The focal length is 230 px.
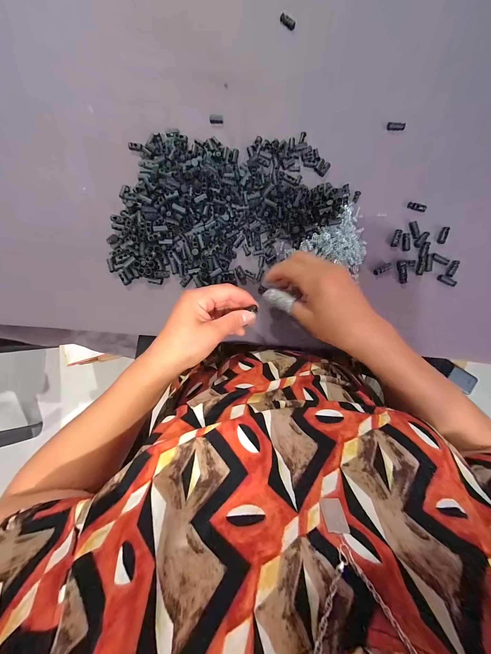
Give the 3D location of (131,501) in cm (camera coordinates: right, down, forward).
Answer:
(-8.0, 12.4, 16.5)

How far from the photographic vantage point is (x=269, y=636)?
0.11 m

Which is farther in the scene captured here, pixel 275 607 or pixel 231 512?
pixel 231 512

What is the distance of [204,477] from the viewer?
0.17m

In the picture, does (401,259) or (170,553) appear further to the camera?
(401,259)

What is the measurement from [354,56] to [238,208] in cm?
38.5

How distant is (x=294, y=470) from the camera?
0.19 meters

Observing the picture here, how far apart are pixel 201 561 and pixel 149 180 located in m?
0.38

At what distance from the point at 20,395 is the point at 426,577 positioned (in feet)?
4.08

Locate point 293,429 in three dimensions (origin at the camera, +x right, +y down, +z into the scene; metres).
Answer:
(0.042, 0.090, 0.205)

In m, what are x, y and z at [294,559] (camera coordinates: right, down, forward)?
(0.029, 0.140, 0.139)

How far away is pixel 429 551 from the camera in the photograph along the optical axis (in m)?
0.15

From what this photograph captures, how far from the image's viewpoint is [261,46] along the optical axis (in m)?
0.46

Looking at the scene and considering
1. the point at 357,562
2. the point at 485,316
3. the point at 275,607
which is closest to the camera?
the point at 275,607

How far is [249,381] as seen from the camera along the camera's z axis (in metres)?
0.26

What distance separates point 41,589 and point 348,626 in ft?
0.57

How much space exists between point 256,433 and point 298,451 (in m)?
0.04

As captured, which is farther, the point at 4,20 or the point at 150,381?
the point at 4,20

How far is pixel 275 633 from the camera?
0.378ft

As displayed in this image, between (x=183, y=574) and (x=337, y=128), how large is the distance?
66.4 cm

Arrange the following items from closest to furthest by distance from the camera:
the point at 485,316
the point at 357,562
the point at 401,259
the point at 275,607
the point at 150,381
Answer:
the point at 275,607 → the point at 357,562 → the point at 150,381 → the point at 401,259 → the point at 485,316

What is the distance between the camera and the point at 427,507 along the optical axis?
16.6cm

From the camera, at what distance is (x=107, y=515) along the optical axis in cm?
15.9
